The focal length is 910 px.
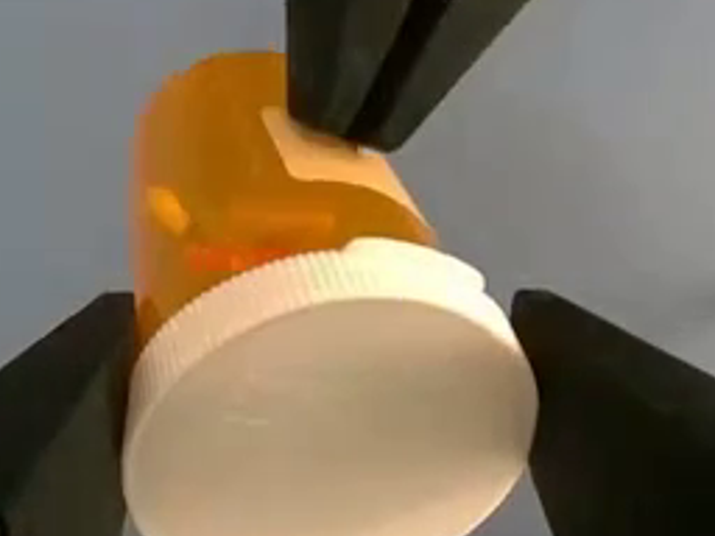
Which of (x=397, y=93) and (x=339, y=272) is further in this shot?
(x=397, y=93)

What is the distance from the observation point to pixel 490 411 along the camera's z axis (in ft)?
0.332

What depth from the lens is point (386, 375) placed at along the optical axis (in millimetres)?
94

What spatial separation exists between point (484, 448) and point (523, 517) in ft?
0.480

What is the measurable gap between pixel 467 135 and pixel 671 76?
0.326 feet

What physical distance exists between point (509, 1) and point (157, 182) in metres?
0.050

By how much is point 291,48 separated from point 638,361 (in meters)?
0.054

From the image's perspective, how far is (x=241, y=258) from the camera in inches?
3.84

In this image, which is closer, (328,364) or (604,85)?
(328,364)

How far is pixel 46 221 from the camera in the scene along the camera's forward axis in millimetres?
227

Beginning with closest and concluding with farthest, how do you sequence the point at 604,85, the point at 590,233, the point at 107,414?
the point at 107,414 < the point at 590,233 < the point at 604,85

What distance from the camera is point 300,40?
10.9cm

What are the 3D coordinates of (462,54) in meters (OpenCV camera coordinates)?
(0.013, -0.026, 0.112)

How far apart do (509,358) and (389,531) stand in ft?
0.085

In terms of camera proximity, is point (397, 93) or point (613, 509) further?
point (397, 93)

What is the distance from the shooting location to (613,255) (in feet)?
0.962

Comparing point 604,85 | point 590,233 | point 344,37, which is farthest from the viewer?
point 604,85

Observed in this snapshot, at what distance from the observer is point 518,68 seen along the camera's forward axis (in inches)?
12.47

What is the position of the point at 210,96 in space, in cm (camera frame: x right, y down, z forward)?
(-2.0, -2.4, 12.3)

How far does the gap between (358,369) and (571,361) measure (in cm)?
2.1

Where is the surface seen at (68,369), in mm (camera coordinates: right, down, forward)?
(-26, 9, 82)

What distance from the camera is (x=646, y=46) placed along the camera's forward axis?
1.141 feet

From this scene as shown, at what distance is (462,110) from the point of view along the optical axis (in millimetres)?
298
